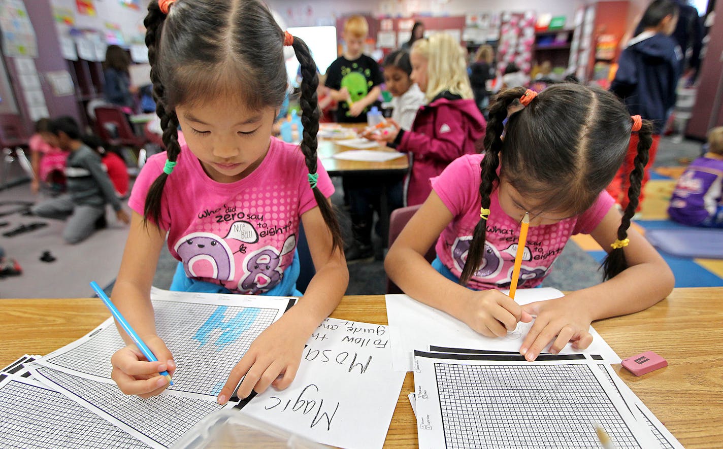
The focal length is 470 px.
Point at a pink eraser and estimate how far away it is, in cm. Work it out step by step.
Position in the image: (644, 363)
Endpoints: (622, 366), (666, 360)
Span in pixels = √((666 - 622)² + (366 - 360)²) = 44 px
True span ≈ 4.6 cm
Depth = focal length × true span / span in pixels = 470 × 4.6 / 44 = 49.1 cm
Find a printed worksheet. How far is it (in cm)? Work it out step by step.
Position in the image: (187, 338)
Endpoints: (37, 361), (293, 303)
Span in pixels = √((293 - 37)² + (361 - 303)²) = 262 px
True span ≈ 30.3 cm
Depth = focal length × true span / span in pixels = 470 × 30.3 / 262 = 54.4 cm
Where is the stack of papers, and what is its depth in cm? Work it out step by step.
Position in the image: (513, 386)
Endpoints: (395, 353), (682, 447)
Span in pixels = √((682 - 395)² + (447 - 353)²) = 302 px
True span ≈ 29.0 cm
Depth = focal length × true span / span in pixels = 470 × 29.0 / 302 = 45.1 cm
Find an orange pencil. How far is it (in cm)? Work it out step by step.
Position in the image: (519, 253)
Endpoints: (511, 298), (528, 212)
Span in pixels = √((528 - 511)² + (298 - 212)²) = 88 px
True span ≈ 10.2 cm
Depth = focal length × true span / span in pixels = 470 × 10.2 / 88 = 54.5 cm
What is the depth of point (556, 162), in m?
0.57
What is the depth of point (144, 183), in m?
0.65
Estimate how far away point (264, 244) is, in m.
0.71
